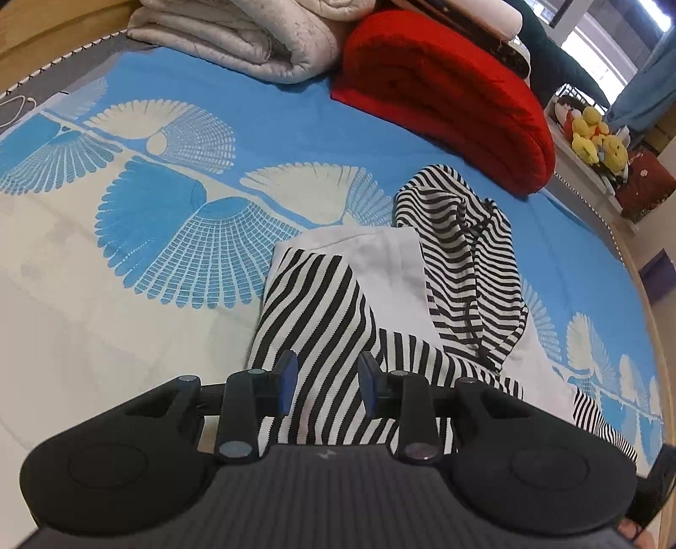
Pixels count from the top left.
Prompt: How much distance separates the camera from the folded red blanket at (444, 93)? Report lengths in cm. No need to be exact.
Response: It's about 52 cm away.

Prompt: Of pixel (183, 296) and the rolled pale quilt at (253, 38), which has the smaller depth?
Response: Pretty sure it's pixel (183, 296).

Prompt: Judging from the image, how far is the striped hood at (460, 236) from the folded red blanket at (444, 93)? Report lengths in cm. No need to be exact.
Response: Best guess: 35 cm.

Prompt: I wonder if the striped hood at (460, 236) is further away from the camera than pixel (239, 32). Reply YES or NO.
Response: NO

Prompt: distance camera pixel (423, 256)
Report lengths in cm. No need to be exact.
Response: Somewhere near 40 cm.

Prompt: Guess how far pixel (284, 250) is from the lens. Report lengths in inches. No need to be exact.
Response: The camera is 13 in from pixel (284, 250).

